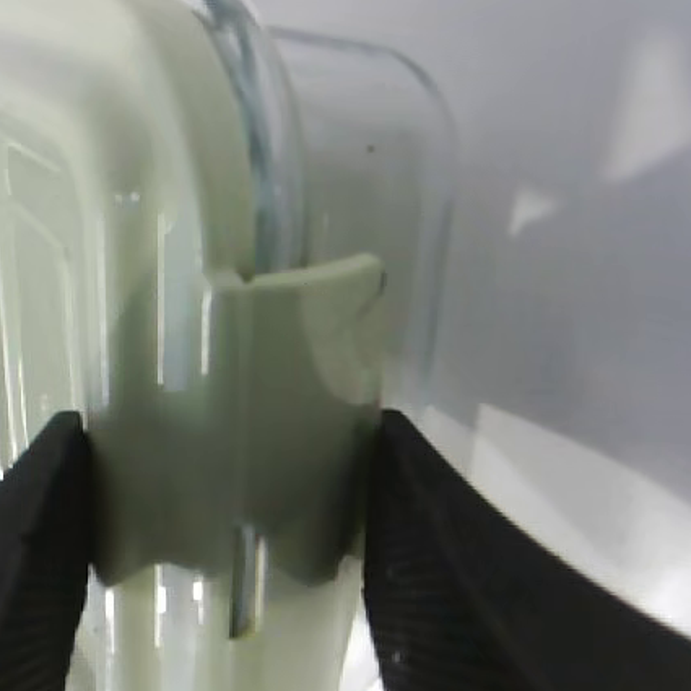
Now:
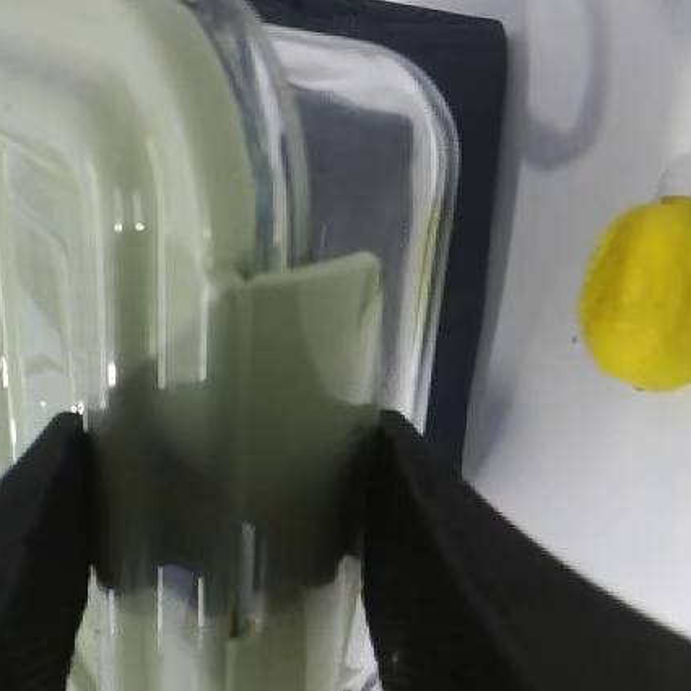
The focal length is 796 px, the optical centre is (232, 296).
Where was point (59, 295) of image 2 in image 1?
moved
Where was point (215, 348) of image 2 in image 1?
moved
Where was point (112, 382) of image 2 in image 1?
moved
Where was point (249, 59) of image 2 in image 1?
moved
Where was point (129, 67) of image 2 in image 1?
moved
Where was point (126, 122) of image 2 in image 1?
moved
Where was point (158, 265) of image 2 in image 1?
moved
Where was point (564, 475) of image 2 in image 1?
hidden
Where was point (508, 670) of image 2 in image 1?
on the gripper
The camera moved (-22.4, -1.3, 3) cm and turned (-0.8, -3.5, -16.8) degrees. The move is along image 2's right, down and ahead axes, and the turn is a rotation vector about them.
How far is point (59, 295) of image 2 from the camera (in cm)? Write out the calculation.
Same point in image 1: it moved, so can't triangulate
Depth by eye ≈ 12.1 cm
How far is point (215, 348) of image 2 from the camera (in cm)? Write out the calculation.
Same point in image 1: it moved, so can't triangulate
Depth by eye ≈ 8.6 cm
